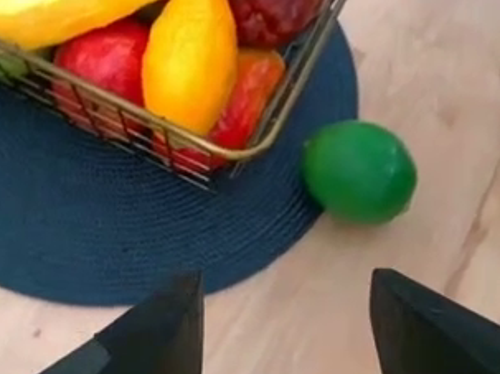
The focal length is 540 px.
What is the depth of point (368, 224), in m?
0.371
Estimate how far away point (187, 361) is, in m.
0.086
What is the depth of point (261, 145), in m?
0.269
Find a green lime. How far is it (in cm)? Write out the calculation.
Position in the image: (358, 168)
Endpoints: (304, 172), (416, 172)
Size in the image = 416 - 304 = 112 px
True size ≈ 7.6 cm
Depth = focal length × true size / size in the image = 540 × 7.6 / 112 = 36.6 cm
